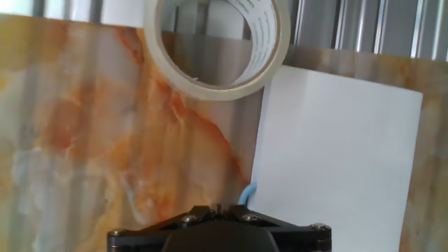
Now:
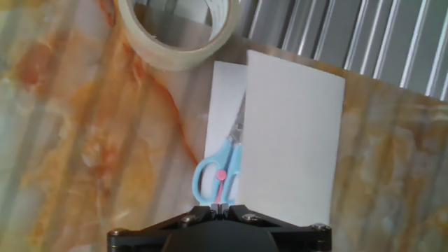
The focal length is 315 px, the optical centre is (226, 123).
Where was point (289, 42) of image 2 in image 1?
[344, 39]
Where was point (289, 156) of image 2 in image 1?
[363, 172]
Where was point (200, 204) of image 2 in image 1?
hidden
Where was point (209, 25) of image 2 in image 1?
[248, 39]
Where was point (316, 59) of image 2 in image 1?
[377, 53]
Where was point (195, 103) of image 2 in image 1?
[247, 133]
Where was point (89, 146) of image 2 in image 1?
[141, 203]
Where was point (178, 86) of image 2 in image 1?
[225, 117]
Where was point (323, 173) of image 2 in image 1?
[404, 183]
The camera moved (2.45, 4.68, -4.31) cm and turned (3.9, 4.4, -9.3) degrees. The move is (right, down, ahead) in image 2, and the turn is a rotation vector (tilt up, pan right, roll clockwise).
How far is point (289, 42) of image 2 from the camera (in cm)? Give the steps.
In image 1: (344, 39)
Lens distortion: small
Without the rotation = (344, 39) rotated by (-3.9, -4.4, 9.3) degrees = (326, 81)
Parallax in y = 81 − 42 = 39 px
Pixels from centre = 81 − 123 = -42 px
Depth = (focal length × move down − pixels from centre × move ahead) / parallax = (315 × 4.68 − (-42) × (-4.31)) / 39 = (1474.2 − 181.02) / 39 = 1293.18 / 39 = 33.2 cm
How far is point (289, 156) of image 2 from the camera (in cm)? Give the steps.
In image 1: (363, 172)
Lens distortion: small
Without the rotation = (363, 172) rotated by (-3.9, -4.4, 9.3) degrees = (326, 212)
Parallax in y = 212 − 156 = 56 px
Pixels from centre = 212 − 123 = 89 px
Depth = (focal length × move down − pixels from centre × move ahead) / parallax = (315 × 4.68 − 89 × (-4.31)) / 56 = (1474.2 − (-383.59)) / 56 = 1857.79 / 56 = 33.2 cm
